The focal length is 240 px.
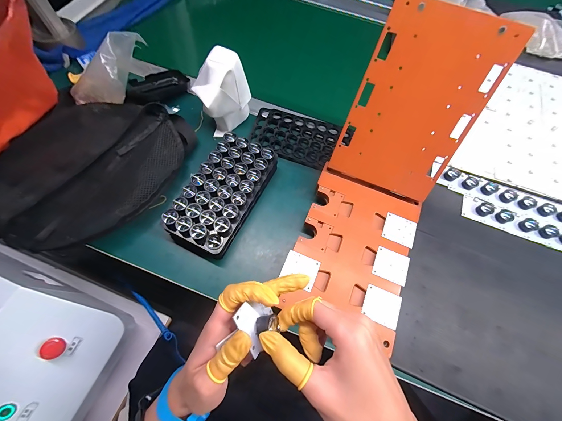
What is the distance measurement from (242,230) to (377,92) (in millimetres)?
287

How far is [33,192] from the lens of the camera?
0.36 m

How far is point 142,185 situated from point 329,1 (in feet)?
2.39

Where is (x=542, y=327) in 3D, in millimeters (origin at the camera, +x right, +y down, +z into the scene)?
(396, 178, 369)

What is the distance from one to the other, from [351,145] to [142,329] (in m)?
0.55

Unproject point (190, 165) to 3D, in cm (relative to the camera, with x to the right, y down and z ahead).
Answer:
(-16.2, -8.1, 43.7)

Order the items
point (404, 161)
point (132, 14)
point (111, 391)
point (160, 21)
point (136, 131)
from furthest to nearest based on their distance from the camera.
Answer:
1. point (160, 21)
2. point (132, 14)
3. point (111, 391)
4. point (136, 131)
5. point (404, 161)

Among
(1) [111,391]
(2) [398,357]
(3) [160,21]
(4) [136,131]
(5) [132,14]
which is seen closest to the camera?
(2) [398,357]

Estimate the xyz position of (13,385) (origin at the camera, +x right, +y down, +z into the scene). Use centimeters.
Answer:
(-38.2, 25.1, 34.9)

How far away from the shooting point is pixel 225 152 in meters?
0.40

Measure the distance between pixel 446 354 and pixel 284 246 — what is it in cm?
27.1

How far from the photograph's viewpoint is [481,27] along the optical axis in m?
0.29

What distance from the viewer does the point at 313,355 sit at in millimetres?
219

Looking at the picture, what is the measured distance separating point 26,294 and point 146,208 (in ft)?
0.70

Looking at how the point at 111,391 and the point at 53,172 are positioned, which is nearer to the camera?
the point at 53,172

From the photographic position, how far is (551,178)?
464 millimetres

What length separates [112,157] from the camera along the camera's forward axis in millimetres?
393

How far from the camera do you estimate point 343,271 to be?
0.35 m

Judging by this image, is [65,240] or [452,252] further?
[452,252]

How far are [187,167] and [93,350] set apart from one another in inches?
13.57

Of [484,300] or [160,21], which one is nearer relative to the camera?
[484,300]

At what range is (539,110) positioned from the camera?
53.0 centimetres

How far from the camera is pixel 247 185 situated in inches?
14.80
